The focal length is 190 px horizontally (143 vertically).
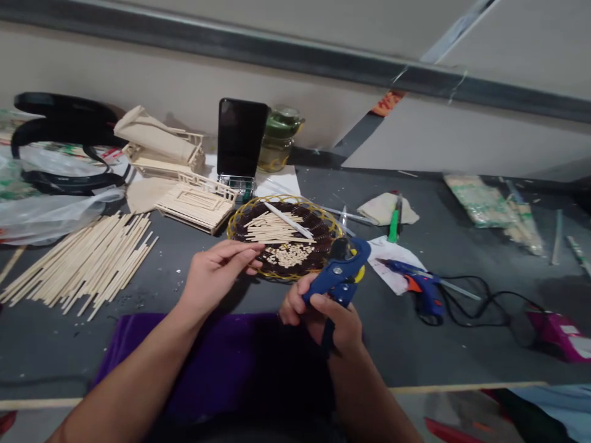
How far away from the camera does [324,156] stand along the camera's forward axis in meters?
0.589

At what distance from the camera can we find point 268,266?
1.102ft

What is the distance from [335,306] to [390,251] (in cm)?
28.7

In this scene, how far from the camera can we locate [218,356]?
0.835ft

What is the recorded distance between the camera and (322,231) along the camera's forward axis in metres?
0.412

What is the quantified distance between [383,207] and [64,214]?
633 mm

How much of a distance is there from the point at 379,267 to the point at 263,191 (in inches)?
12.65

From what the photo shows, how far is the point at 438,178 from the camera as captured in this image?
678 millimetres

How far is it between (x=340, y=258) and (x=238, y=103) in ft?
1.095

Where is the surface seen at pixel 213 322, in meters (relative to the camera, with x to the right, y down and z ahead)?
(-0.122, 0.201, 0.269)

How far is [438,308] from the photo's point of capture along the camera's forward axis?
15.67 inches

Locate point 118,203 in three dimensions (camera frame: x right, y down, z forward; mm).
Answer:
(-357, -50, 331)

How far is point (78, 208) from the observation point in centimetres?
25.5

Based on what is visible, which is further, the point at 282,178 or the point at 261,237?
the point at 282,178

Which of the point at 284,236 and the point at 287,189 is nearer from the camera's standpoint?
the point at 284,236

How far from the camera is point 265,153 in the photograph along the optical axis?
416 mm

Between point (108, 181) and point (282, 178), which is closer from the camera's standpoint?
point (108, 181)

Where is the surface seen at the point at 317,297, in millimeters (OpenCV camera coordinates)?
(24, 116, 232)

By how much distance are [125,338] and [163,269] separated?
12.8 cm

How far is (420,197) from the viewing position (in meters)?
0.617

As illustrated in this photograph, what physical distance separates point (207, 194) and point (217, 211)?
48mm
